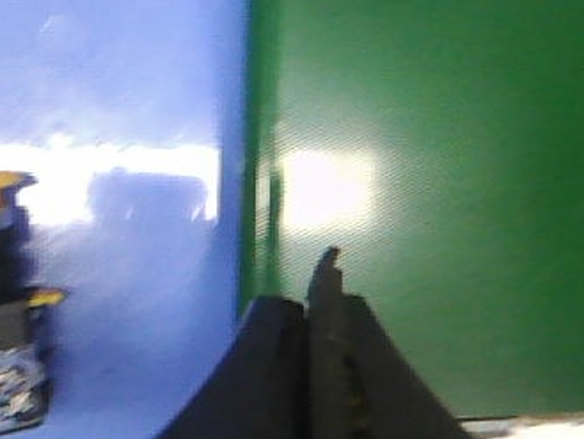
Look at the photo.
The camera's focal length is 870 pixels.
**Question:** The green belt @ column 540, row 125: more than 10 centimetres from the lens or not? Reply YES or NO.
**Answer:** YES

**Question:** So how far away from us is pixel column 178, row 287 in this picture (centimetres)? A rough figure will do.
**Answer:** 30

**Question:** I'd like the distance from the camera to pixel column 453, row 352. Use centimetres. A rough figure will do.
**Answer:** 24

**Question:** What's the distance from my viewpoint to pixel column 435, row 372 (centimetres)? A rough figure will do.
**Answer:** 24

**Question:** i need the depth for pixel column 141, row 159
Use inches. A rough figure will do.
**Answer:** 12

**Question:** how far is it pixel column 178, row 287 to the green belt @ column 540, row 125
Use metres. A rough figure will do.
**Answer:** 0.13

